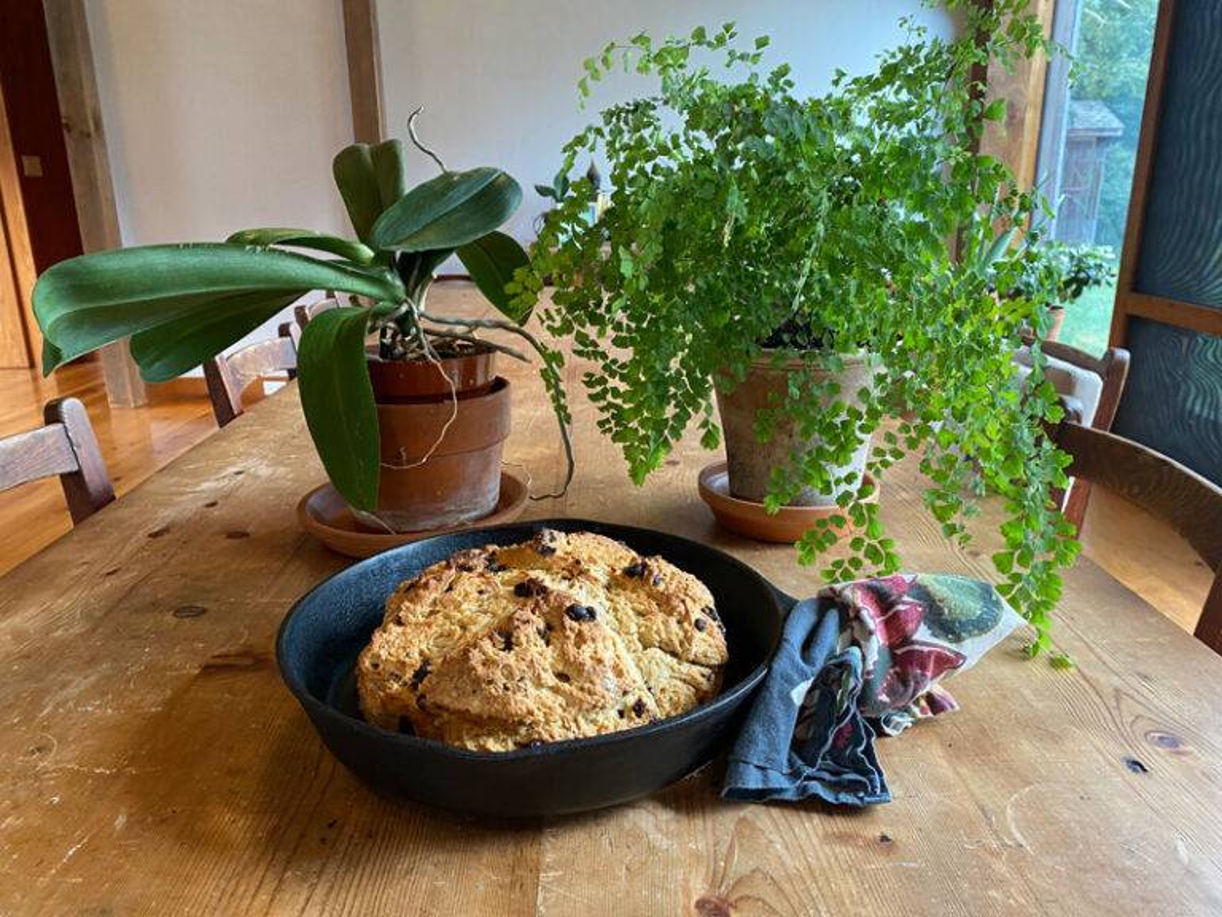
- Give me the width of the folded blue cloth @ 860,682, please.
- 8.9 cm
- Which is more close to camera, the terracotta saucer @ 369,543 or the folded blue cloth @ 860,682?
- the folded blue cloth
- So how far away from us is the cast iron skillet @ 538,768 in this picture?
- 58.3 cm
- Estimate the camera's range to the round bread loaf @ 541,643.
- 63.3 cm
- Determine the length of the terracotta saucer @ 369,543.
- 16.7 cm
